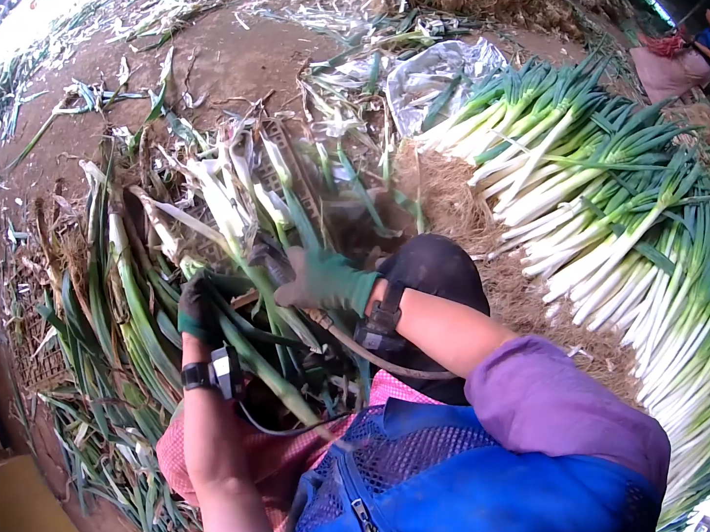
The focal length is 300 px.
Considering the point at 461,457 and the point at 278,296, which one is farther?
the point at 278,296

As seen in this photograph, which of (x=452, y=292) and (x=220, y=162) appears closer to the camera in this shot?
(x=452, y=292)

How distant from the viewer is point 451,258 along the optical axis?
0.402 m

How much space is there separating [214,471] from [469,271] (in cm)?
43.5

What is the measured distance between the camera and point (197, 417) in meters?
0.311

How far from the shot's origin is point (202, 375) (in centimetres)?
34.4

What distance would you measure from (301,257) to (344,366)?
43.4 centimetres

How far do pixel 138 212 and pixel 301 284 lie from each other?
1.584ft

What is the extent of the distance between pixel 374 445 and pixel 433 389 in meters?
0.171

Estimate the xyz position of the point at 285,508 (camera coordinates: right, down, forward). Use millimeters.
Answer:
(-104, 371, 339)

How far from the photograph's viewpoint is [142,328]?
0.469 metres

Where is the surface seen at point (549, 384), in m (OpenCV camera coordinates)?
(0.168, 0.100, 0.204)

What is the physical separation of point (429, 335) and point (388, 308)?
0.202 ft

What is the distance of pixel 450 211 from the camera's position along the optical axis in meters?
0.777

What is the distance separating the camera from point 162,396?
506mm

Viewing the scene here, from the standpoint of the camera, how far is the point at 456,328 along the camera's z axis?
1.141 ft

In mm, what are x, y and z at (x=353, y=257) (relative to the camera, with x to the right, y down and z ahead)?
(-4, -23, 848)

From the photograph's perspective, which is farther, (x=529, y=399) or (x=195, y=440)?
(x=195, y=440)

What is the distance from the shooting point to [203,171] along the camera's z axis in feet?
1.862

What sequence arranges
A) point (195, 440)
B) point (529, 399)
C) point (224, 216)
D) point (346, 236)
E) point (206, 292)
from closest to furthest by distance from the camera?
point (529, 399)
point (195, 440)
point (206, 292)
point (224, 216)
point (346, 236)

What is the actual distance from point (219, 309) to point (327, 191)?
566mm

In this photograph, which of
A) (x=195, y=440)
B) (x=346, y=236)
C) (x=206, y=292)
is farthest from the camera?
(x=346, y=236)

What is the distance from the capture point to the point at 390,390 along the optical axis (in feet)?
1.515
